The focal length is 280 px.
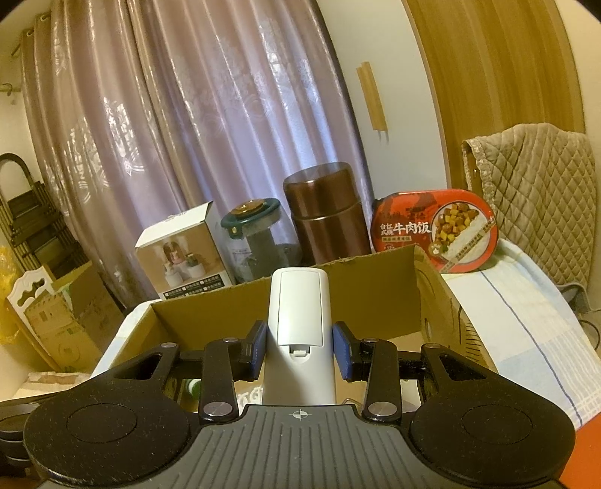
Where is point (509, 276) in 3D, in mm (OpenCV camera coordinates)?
(321, 25, 342)

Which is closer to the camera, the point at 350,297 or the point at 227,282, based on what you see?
the point at 350,297

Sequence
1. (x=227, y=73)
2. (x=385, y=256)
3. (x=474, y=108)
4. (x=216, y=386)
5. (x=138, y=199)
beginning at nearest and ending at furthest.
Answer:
(x=216, y=386)
(x=385, y=256)
(x=474, y=108)
(x=227, y=73)
(x=138, y=199)

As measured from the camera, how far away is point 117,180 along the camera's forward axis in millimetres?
1250

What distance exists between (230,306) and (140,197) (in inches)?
51.38

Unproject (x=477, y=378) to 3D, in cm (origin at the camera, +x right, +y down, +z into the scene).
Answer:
(5.2, 3.4, 6.5)

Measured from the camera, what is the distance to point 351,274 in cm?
29.0

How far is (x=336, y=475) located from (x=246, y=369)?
0.061 m

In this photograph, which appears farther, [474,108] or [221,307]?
[474,108]

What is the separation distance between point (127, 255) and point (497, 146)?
175.4cm

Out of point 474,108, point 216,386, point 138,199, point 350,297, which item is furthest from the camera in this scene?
point 138,199

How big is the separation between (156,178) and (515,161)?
1.451 m

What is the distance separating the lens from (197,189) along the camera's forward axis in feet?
4.096

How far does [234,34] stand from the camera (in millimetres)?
948

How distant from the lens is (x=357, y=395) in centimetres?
25.0

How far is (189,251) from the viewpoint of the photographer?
411 mm

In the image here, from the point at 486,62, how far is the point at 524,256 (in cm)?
37.4

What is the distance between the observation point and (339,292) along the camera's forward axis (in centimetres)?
30.0

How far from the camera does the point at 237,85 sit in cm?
106.3

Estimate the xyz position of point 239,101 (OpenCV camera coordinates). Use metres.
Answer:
(-0.271, -0.713, 1.098)

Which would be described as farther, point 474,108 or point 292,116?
point 292,116

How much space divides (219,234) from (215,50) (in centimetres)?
109.1

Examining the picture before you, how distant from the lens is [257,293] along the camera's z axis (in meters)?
0.305
